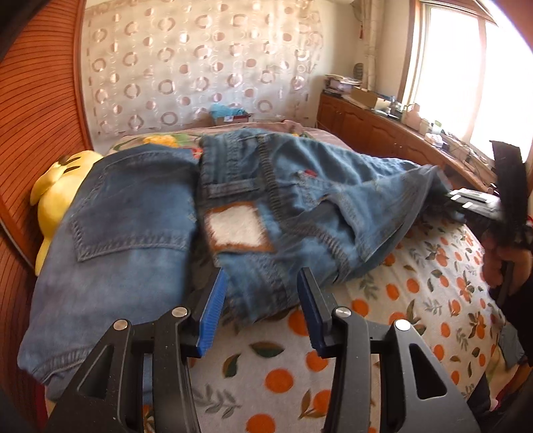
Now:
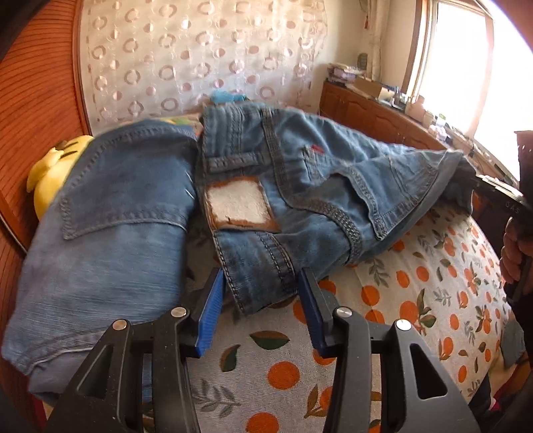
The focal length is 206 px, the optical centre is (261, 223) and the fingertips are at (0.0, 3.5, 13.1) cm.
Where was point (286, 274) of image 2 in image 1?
[281, 290]
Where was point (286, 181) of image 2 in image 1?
[280, 205]
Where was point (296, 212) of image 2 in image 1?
[290, 235]
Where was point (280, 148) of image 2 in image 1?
[274, 174]
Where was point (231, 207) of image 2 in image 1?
[230, 231]
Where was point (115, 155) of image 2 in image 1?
[120, 178]
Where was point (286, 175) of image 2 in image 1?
[280, 200]
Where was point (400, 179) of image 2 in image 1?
[385, 203]
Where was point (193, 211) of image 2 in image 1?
[196, 234]
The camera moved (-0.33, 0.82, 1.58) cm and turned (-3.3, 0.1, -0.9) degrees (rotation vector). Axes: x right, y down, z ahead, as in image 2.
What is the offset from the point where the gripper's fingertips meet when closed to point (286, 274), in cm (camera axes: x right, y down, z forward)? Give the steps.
Match in image 1: (281, 290)
Lens distortion: small
Without the rotation = (281, 290) rotated by (3.3, -0.1, 0.9) degrees = (279, 277)
Parallax in x = 279 - 286 = -7 px, too small to triangulate
Estimated depth ~ 11.1 cm
Right of the camera = (x - centre x) * depth / focal length = (286 - 261) * 11.1 / 206 = 1.3 cm
Down from the camera = (y - centre y) * depth / focal length = (274 - 223) * 11.1 / 206 = 2.7 cm
Offset = (right, down, depth) - fingertips = (1.3, 2.7, 11.1) - (0.0, 3.5, 13.1) = (1.3, -0.8, -2.0) cm
Would the fingertips close on that exact spot? maybe
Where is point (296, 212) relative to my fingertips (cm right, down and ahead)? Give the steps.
Match in image 1: (290, 235)
Lens distortion: small
Without the rotation = (290, 235) rotated by (3.3, -0.1, 0.9) degrees = (289, 224)
Parallax in y = 224 - 212 = 12 px
Pixels from centre = 224 - 223 = 1 px
Depth = (focal length * move down - pixels from centre * move ahead) / parallax = (206 * 0.82 - 1 * 1.58) / 12 = (168.92 - 1.58) / 12 = 167.34 / 12 = 13.9 cm
Right of the camera = (x - centre x) * depth / focal length = (296 - 261) * 13.9 / 206 = 2.4 cm
Down from the camera = (y - centre y) * depth / focal length = (212 - 223) * 13.9 / 206 = -0.7 cm
Offset = (right, down, depth) - fingertips = (2.4, -0.7, 13.9) - (0.0, 3.5, 13.1) = (2.4, -4.2, 0.8) cm
Would the fingertips close on that exact spot? no
